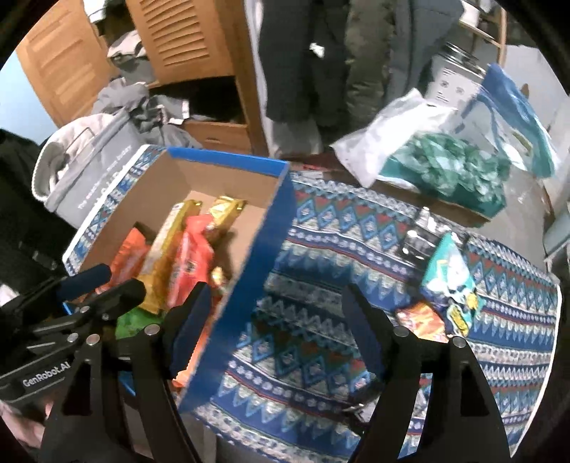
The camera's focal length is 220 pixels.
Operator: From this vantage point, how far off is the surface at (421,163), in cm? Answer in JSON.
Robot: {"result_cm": 33.2}
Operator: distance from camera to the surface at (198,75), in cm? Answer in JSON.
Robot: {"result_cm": 57.7}
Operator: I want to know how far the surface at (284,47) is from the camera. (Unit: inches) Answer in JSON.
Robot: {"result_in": 14.3}
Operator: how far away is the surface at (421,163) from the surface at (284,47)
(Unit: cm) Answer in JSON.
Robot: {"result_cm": 38.1}
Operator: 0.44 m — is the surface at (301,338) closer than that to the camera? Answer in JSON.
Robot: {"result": true}
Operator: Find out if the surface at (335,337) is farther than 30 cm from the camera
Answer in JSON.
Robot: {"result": false}
